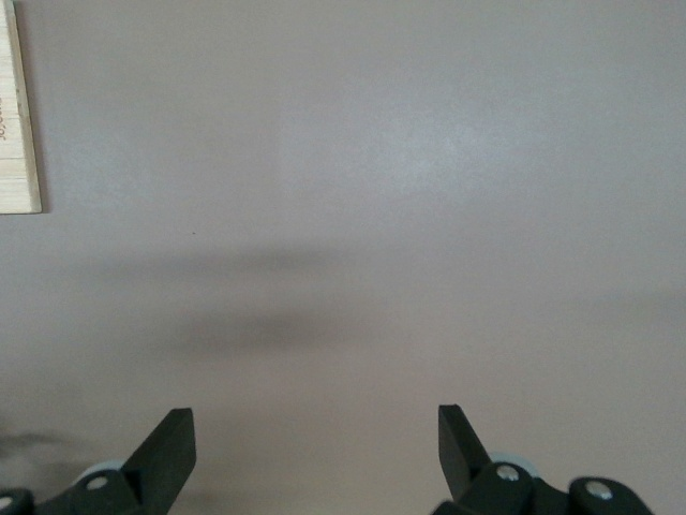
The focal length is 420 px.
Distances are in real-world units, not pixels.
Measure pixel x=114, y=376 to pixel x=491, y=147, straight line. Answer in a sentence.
Measured point to point, pixel x=114, y=376 and pixel x=491, y=147 are 55.4 centimetres apart.
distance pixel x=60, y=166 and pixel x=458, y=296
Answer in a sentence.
Measured point to point, pixel x=60, y=166 and pixel x=458, y=296 are 51.0 centimetres apart.
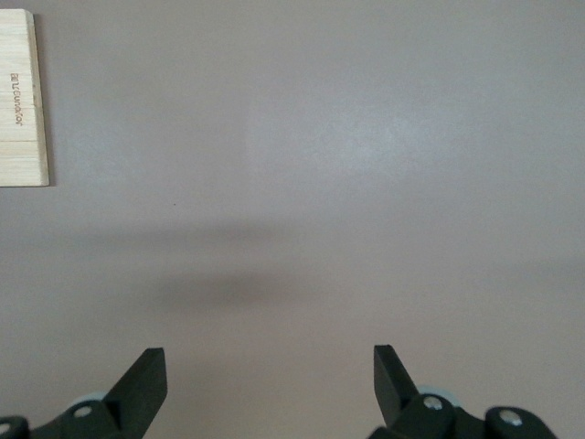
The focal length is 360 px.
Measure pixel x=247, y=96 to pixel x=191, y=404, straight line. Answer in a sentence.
Measured point to point, pixel x=247, y=96 and pixel x=191, y=404 are 48.1 centimetres apart.
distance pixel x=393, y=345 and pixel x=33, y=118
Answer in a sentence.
Measured point to point, pixel x=393, y=345 and pixel x=33, y=118 are 61.8 centimetres apart.
